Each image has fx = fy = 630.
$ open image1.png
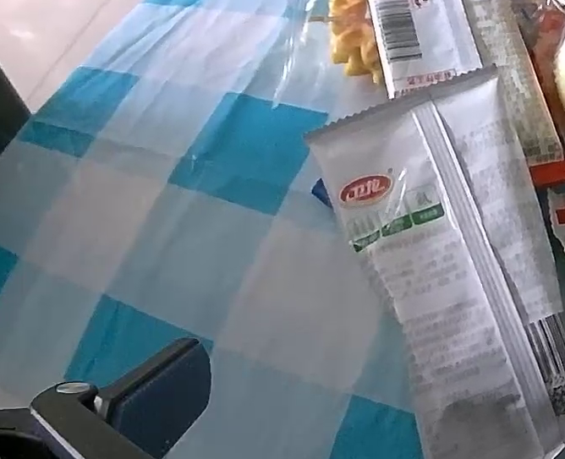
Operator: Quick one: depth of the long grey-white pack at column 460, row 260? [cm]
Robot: 19.0
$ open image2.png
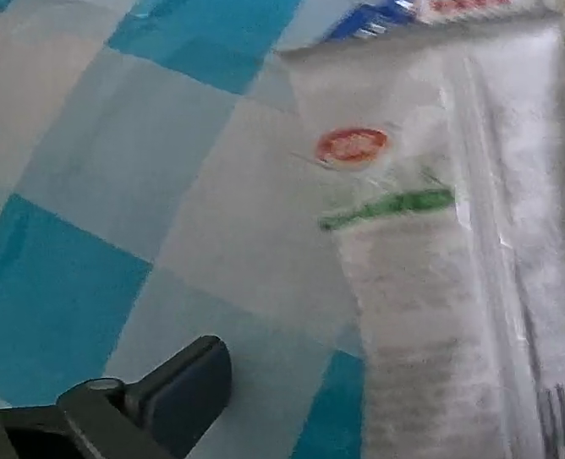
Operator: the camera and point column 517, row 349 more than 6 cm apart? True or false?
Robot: true
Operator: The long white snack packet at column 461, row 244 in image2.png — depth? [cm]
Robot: 12.8
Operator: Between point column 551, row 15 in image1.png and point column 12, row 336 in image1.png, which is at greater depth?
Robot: point column 12, row 336 in image1.png
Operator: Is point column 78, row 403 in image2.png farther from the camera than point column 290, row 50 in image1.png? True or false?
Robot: false
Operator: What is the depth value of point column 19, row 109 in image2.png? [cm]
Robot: 19.6
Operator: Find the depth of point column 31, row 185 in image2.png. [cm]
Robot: 18.5
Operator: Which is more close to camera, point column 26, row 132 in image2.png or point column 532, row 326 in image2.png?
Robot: point column 532, row 326 in image2.png
